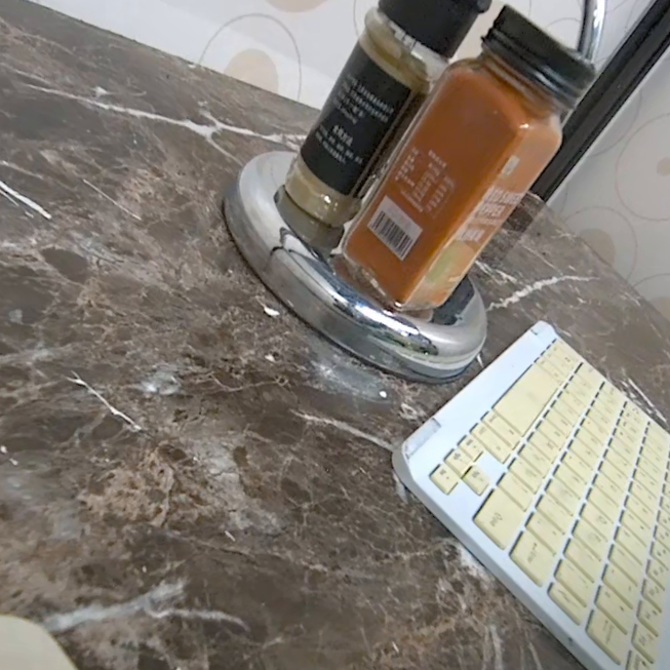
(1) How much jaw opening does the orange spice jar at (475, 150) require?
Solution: It's about 5 cm across.
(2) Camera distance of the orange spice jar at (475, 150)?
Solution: Somewhere near 26 cm.
